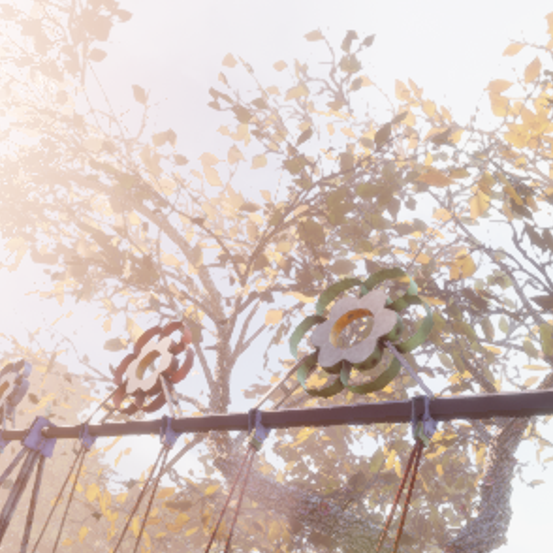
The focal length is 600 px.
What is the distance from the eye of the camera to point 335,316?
516 cm

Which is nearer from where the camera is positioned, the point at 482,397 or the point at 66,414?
the point at 482,397

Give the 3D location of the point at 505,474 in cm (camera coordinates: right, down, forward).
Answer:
(750, 681, 2094)

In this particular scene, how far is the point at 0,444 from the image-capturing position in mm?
7486

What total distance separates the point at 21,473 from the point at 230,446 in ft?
47.0

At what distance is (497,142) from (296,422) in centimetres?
2425

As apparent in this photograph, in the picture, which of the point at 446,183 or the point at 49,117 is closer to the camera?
the point at 446,183

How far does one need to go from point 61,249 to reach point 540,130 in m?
19.7

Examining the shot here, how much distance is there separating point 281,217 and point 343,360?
518 inches

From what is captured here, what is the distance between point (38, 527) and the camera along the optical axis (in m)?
55.1

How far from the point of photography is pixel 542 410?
12.2 ft

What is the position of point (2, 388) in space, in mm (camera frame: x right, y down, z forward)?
(-4244, 1709, 8623)

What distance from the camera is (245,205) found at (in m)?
20.7

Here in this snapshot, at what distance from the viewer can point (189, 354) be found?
20.1ft

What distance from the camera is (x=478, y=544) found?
18826 mm

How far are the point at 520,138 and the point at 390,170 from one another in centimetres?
517

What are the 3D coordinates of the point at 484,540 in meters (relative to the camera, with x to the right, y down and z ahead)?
(6.35, 8.29, 18.87)

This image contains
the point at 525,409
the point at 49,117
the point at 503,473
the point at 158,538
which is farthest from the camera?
the point at 158,538

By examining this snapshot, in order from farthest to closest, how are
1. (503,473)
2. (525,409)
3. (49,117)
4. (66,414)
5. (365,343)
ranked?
(66,414), (49,117), (503,473), (365,343), (525,409)

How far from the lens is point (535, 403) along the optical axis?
3.71m

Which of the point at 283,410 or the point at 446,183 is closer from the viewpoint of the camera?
the point at 283,410

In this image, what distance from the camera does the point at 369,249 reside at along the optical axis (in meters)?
19.7

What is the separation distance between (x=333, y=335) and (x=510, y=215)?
9.11 m
